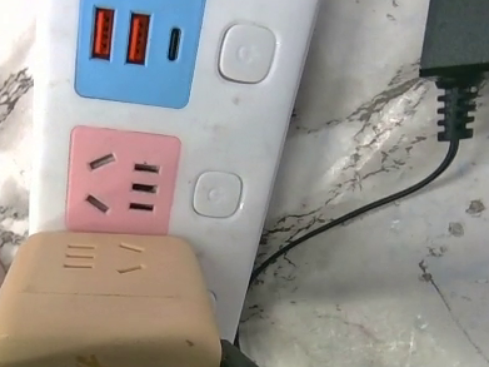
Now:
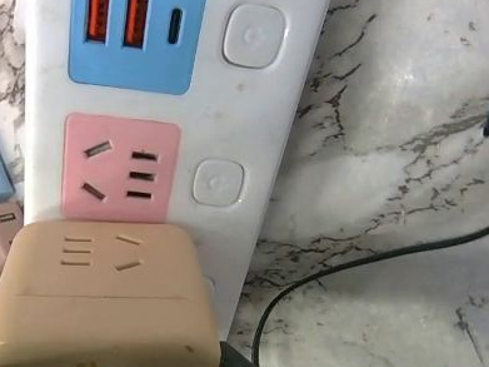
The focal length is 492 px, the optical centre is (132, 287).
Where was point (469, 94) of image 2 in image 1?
[401, 62]
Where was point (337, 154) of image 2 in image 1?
[291, 134]
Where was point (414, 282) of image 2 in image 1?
[377, 243]
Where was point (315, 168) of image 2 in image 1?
hidden
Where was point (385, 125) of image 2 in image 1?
[332, 101]
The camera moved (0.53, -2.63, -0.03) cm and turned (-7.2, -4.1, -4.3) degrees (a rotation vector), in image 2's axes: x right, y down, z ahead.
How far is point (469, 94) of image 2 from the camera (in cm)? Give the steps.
In image 1: (401, 62)
Lens distortion: too large to triangulate
Depth by eye ~ 12.9 cm
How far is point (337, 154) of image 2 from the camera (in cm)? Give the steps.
In image 1: (291, 134)
Lens distortion: small
With the camera's turn undone = (291, 134) rotated by (7.2, 4.1, 4.3) degrees = (354, 73)
Shift in y = 73 - 154 = -81 px
Pixels from centre = 73 - 287 = -214 px
Depth = (focal length * move down - pixels from centre * move ahead) / shift = (492 * (-2.63) - (-214) * (-0.03)) / (-81) = (-1293.96 - 6.42) / (-81) = -1300.38 / (-81) = 16.1 cm
